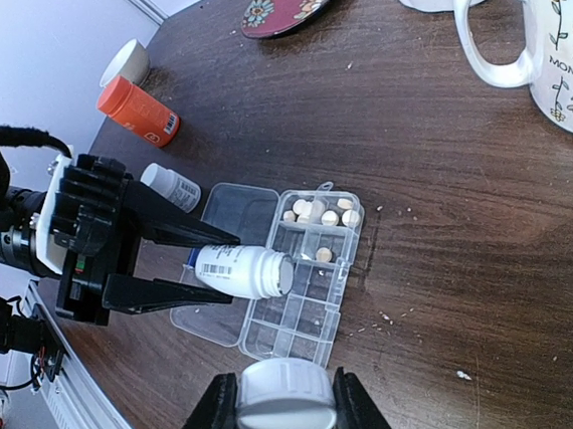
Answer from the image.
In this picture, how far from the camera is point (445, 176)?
The image puts point (445, 176) at a depth of 21.3 centimeters.

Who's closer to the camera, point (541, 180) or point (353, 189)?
Checking point (541, 180) against point (353, 189), the one with less depth is point (541, 180).

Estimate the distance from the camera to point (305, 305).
The depth of point (305, 305) is 23.3 centimeters.

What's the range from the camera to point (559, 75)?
In camera coordinates, point (559, 75) has a depth of 13.5 centimeters.

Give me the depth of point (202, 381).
From the viewpoint of this photo, point (202, 381) is 26.1 centimeters away.

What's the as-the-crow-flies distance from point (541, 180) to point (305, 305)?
The distance of point (541, 180) from point (305, 305) is about 18.0 centimeters.

